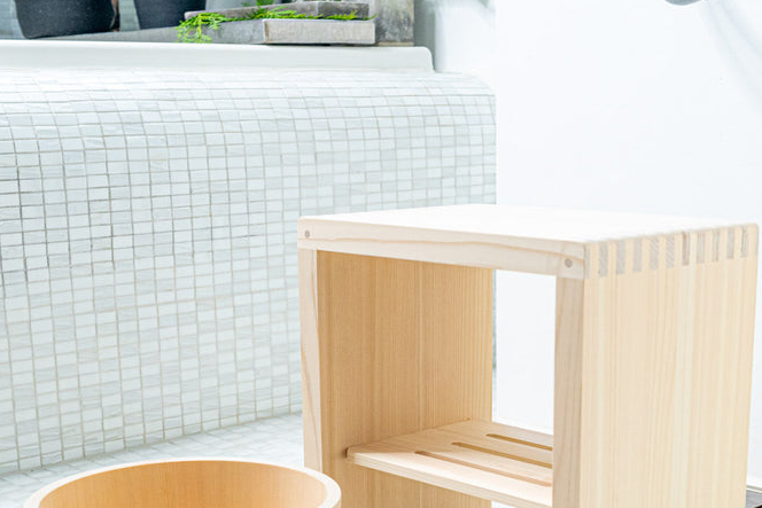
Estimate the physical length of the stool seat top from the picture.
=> 0.34 m
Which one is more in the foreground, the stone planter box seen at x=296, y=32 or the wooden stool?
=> the wooden stool
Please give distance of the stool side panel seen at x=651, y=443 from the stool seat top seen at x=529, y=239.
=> 0.18 m
